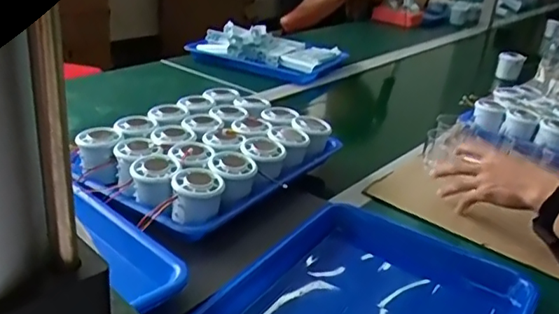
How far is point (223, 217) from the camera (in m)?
0.69
